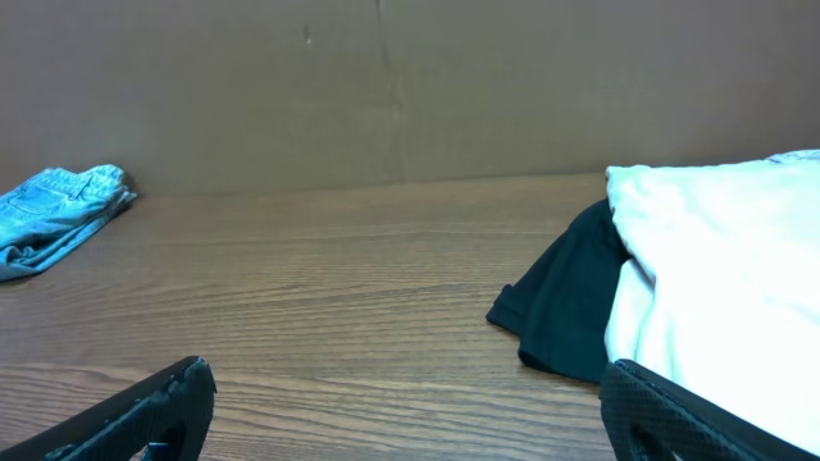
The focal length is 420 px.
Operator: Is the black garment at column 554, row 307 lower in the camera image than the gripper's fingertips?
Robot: no
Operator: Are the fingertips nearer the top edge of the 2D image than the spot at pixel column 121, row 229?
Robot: no
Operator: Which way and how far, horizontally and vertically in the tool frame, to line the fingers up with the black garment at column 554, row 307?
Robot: right by 0.119 m, down by 0.127 m
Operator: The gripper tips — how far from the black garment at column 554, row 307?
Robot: 0.272 m
